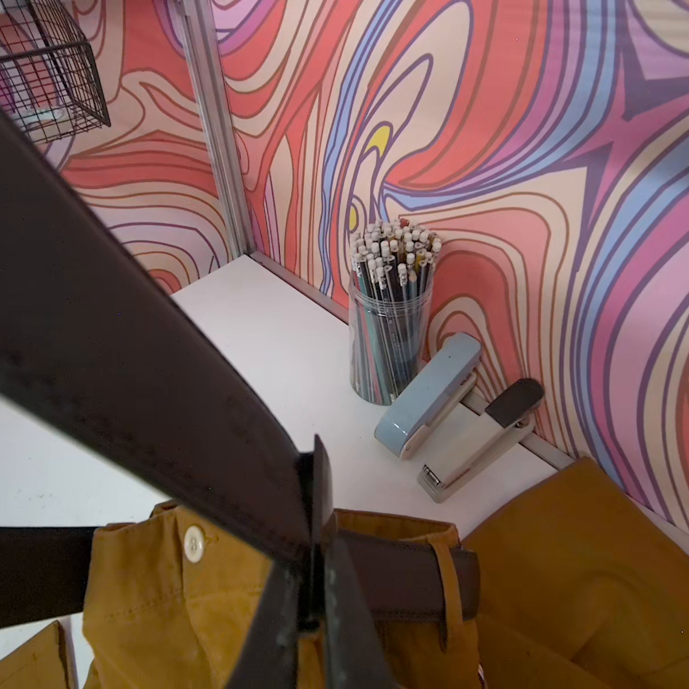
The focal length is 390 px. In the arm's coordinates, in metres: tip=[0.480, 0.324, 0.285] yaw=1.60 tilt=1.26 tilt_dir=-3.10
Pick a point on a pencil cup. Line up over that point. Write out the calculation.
Pencil cup: pixel (386, 324)
Spot straight below the gripper: (322, 563)
Gap right in the image ~ 0.059 m
Gap up in the image ~ 0.259 m
Image right, in the arm's axes = (cos(yaw), sin(yaw)) = (cos(1.60), sin(1.60)) = (-0.029, 1.000)
Image up, in the arm's axes = (-sin(yaw), cos(yaw)) = (-1.000, -0.029)
Move = gap right * image right + gap up * image up = 0.059 * (-0.029, 1.000) + 0.259 * (-1.000, -0.029) = (-0.261, 0.051) m
Goal = tip + move = (0.480, 0.324) + (-0.261, 0.051) = (0.219, 0.375) m
Length of the move = sqrt((-0.261)**2 + 0.051**2) = 0.266 m
Lined up already (within 0.02 m)? 0.266 >= 0.02, so no
